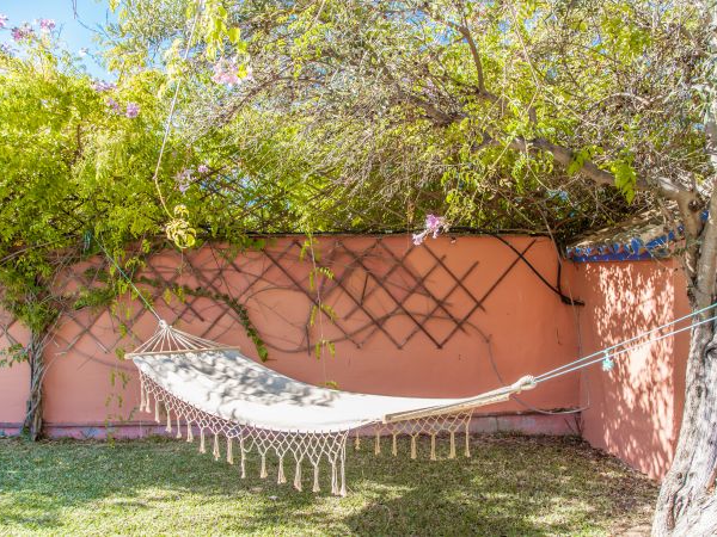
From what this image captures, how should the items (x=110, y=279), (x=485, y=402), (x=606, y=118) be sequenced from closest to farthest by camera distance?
1. (x=485, y=402)
2. (x=606, y=118)
3. (x=110, y=279)

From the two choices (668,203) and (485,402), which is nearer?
(485,402)

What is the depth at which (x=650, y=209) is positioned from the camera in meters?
3.61

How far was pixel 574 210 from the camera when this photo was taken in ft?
13.5

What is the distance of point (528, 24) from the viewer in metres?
3.26

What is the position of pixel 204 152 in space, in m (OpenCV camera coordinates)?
(-0.88, -0.67, 3.95)

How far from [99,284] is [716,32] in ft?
11.3

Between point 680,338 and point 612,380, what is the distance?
0.69 metres

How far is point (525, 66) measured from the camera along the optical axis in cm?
292

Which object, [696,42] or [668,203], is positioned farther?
[668,203]

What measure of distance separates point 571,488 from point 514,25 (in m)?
2.12

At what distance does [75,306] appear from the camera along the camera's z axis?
4077 mm

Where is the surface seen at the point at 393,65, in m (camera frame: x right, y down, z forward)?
(0.14, -0.81, 2.74)

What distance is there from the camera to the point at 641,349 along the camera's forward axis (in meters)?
3.50

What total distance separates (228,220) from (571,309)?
217 centimetres

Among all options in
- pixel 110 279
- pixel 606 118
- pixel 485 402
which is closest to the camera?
pixel 485 402

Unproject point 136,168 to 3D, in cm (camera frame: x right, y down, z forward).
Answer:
(-119, -54, 372)

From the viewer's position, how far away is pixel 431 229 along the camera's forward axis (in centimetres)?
343

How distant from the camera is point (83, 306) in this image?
13.3ft

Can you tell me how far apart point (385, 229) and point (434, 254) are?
1.11ft

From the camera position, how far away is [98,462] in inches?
144

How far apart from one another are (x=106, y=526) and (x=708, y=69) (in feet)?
9.11

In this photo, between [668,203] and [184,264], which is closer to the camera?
[668,203]
